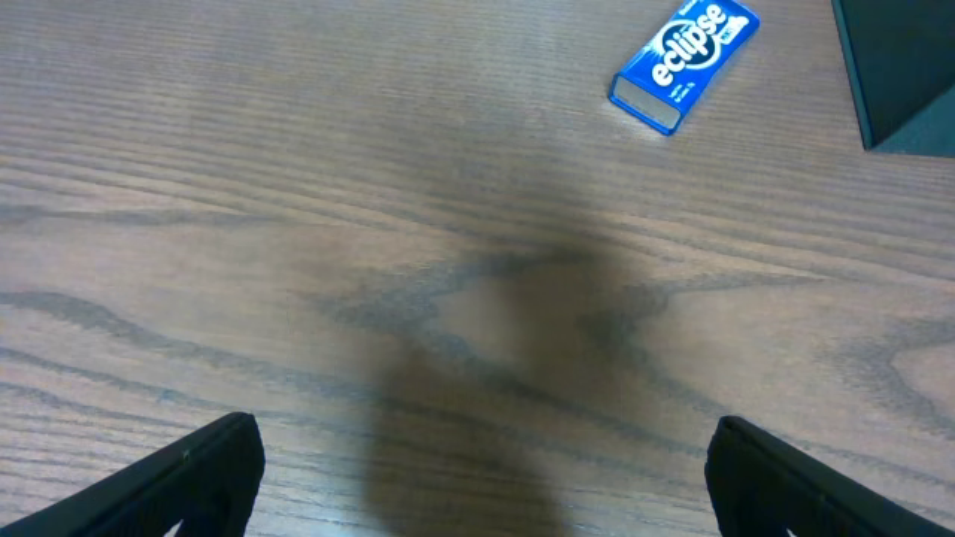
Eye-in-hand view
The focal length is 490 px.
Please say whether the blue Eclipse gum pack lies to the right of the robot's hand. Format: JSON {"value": true}
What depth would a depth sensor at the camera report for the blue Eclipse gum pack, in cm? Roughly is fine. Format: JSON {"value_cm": 23}
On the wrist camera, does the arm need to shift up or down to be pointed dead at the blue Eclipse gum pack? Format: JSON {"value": "up"}
